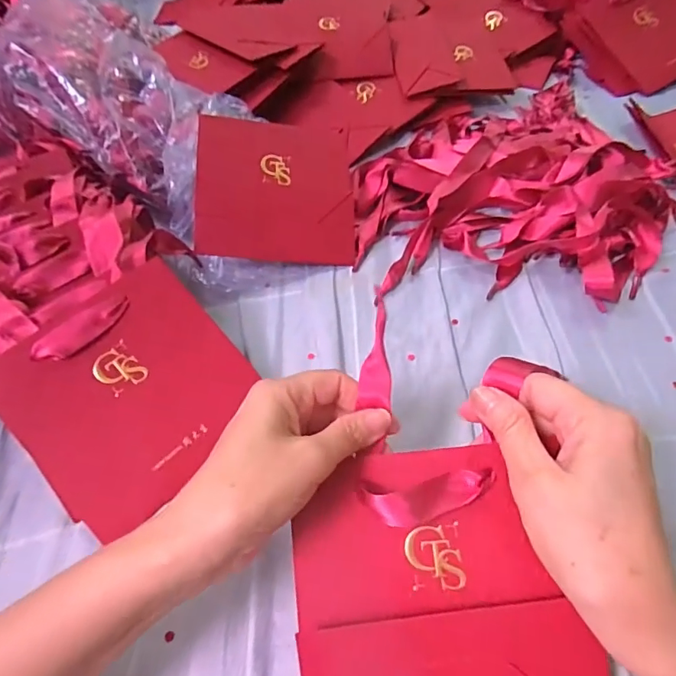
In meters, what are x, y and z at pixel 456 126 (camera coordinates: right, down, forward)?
(0.135, -0.241, 0.529)

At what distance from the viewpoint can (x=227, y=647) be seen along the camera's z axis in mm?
247

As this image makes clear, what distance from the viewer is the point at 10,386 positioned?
29.3 cm

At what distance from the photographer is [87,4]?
0.51 metres

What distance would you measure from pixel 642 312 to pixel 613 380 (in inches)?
2.90

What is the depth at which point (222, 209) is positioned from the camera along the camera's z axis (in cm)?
40.2

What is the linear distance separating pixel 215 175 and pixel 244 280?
3.66 inches

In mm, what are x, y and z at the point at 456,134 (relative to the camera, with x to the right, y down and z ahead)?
(134, -229, 522)

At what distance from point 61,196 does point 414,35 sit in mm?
437

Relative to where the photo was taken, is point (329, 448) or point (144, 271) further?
point (144, 271)

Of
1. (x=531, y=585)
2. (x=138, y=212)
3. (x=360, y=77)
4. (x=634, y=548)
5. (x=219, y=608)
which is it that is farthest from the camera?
(x=360, y=77)

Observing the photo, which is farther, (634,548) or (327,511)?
(327,511)

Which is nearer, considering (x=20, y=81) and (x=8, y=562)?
(x=8, y=562)

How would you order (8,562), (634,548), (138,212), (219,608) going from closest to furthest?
(634,548) < (219,608) < (8,562) < (138,212)

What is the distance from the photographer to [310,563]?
0.23m

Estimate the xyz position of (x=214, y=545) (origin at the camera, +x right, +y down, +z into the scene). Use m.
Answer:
(-0.049, 0.082, 0.183)

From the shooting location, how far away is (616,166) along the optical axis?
420 mm

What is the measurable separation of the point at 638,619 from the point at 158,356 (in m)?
0.29

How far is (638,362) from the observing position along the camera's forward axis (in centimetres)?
33.7

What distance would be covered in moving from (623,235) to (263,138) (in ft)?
1.07

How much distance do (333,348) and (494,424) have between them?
0.524 ft

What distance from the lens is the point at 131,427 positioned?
1.001 feet

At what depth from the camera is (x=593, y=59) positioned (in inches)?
23.19
